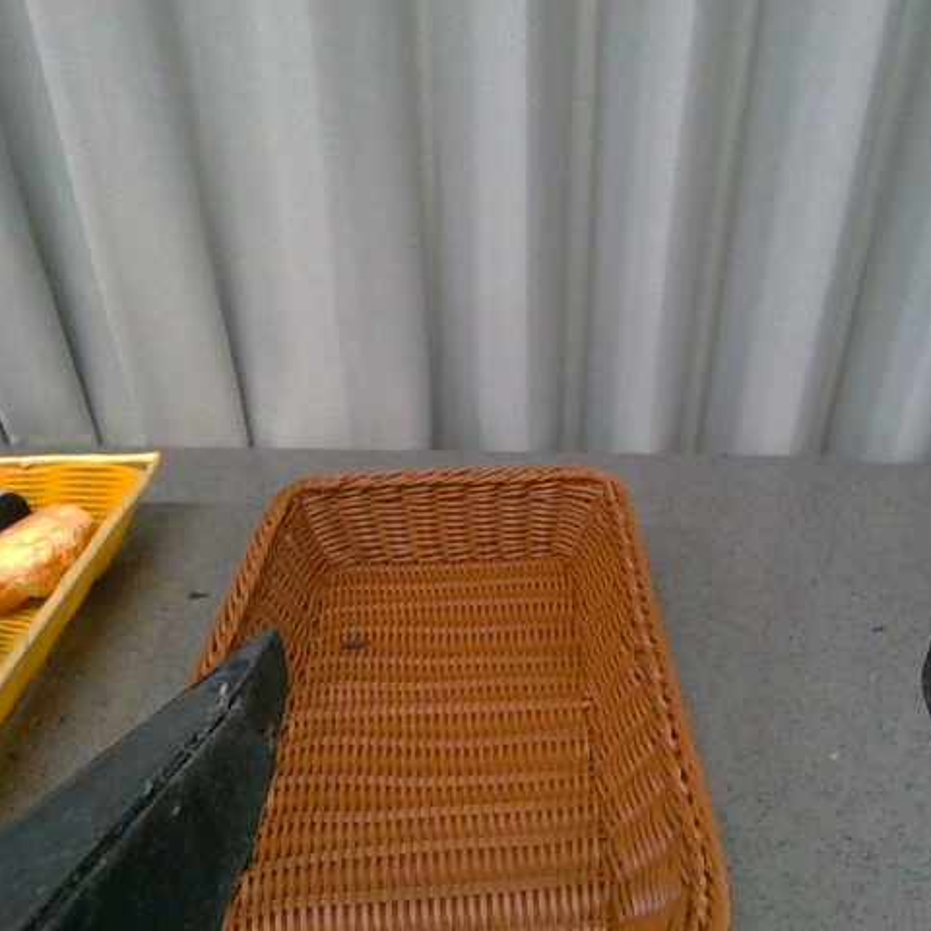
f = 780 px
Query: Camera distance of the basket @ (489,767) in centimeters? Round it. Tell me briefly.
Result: About 40 cm.
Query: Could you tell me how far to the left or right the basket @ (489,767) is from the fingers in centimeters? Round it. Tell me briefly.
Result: Estimate: 3 cm to the left.
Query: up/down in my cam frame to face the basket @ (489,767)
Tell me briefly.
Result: Down.
